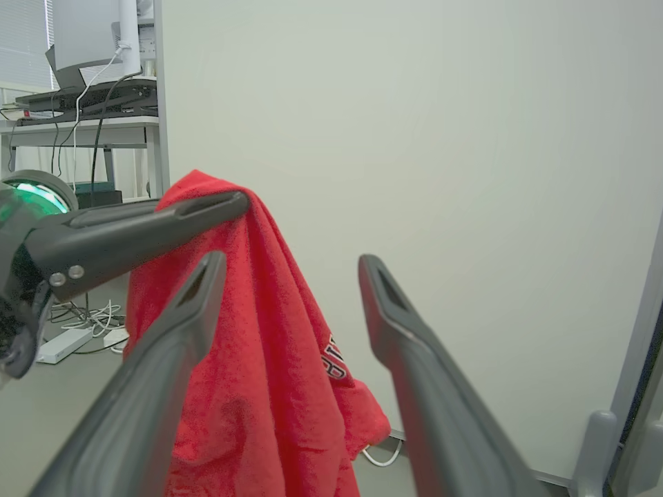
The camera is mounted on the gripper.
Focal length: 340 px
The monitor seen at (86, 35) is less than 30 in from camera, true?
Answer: no
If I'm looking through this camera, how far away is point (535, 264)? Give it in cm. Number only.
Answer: 61.2
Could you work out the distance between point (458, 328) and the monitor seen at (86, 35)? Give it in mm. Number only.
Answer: 1430
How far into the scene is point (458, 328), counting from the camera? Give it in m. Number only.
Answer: 0.678
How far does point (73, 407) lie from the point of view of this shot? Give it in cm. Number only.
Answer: 83.8
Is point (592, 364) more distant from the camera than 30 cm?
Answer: yes
